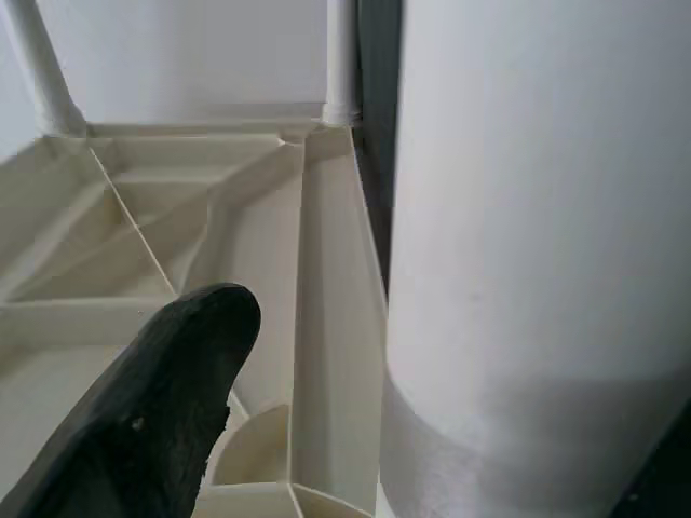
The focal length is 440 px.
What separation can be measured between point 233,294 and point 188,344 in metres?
0.021

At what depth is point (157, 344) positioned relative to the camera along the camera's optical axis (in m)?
0.070

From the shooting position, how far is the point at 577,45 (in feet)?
0.164

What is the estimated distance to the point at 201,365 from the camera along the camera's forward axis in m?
0.073

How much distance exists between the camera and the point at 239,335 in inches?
3.48

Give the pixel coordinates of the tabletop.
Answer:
[162,236]

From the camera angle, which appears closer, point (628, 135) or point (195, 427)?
point (628, 135)

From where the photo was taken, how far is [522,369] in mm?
64

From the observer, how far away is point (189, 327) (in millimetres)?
72

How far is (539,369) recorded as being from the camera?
0.063 meters

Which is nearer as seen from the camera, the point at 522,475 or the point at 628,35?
the point at 628,35

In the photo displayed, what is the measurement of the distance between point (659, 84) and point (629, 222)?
1.6cm

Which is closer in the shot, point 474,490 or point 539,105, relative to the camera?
point 539,105

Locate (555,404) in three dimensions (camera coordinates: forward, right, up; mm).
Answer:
(65, 31, -23)

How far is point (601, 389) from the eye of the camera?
6.4 centimetres

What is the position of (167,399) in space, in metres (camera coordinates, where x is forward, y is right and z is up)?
(0.063, -0.026, -0.022)

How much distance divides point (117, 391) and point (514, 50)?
0.070 m
